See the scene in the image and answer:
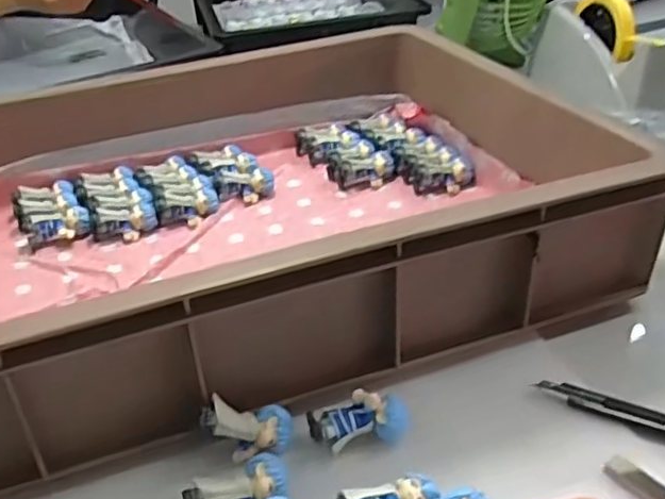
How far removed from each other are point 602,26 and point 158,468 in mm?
724

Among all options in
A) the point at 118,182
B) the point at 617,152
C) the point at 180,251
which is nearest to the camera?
the point at 617,152

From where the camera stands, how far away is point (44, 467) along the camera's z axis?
1.231ft

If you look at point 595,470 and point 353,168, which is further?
point 353,168

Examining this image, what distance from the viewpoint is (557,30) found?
2.859 feet

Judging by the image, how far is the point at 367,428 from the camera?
406 millimetres

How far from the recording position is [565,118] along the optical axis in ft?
1.754

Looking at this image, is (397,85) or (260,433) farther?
(397,85)

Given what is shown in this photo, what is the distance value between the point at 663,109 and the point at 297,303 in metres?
0.550

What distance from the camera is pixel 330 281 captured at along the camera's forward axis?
0.415 meters

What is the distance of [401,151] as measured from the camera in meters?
0.695

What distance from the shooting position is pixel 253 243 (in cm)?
60.1

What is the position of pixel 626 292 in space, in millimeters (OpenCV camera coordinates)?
(232, 34, 536)

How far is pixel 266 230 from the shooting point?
24.30 inches

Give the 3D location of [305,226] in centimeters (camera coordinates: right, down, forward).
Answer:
(-2.7, -2.3, 62.2)

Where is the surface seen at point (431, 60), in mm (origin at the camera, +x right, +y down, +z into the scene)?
(102, -200, 688)

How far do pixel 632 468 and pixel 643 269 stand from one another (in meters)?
0.179

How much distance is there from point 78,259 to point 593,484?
0.453m

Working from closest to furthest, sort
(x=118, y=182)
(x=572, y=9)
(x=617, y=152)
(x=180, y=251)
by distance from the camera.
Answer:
(x=617, y=152) < (x=180, y=251) < (x=118, y=182) < (x=572, y=9)

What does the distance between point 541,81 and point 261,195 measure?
46.5cm

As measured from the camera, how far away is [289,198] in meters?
0.666

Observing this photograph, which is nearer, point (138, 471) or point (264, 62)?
point (138, 471)

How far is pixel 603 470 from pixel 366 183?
36.3cm
